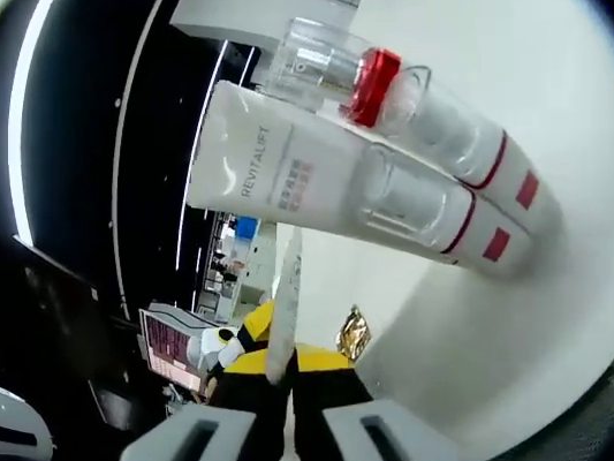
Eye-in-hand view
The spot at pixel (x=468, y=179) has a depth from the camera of 0.072 m.
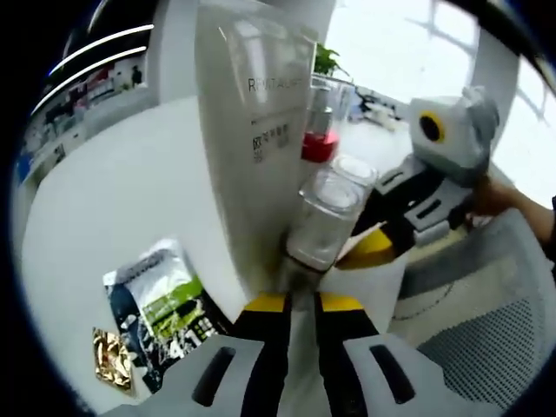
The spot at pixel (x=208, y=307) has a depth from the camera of 0.133 m.
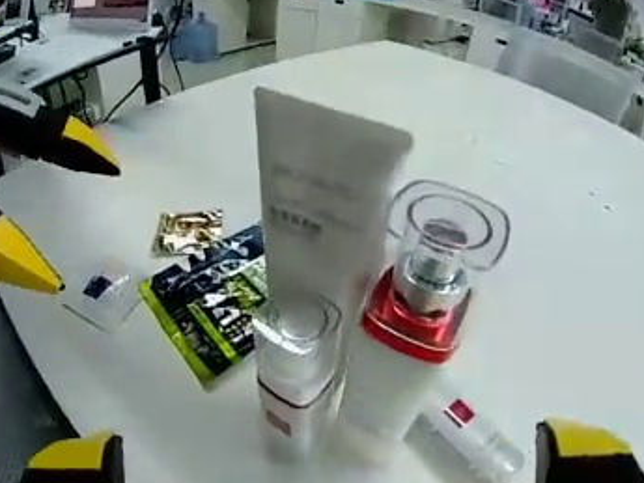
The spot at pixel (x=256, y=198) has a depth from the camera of 0.401 m.
